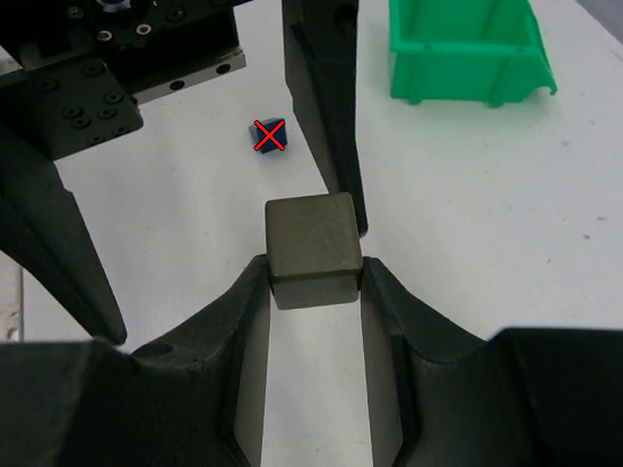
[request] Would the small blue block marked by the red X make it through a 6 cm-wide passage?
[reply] Yes.
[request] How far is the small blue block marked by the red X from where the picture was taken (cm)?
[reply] ~44.3 cm.
